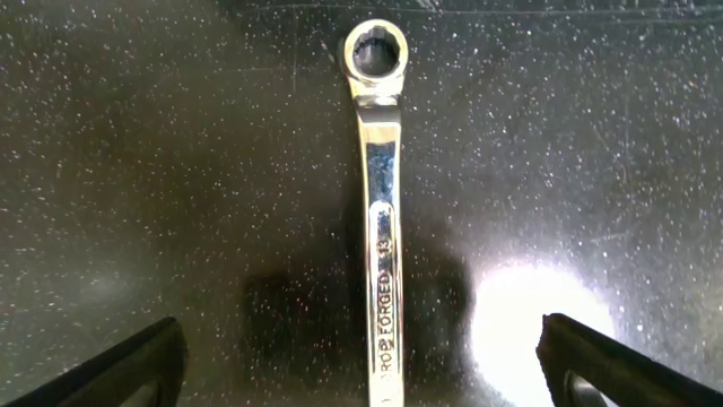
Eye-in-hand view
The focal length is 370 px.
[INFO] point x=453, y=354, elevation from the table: 0.0 cm
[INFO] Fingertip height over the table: 3.1 cm
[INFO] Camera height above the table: 13.0 cm
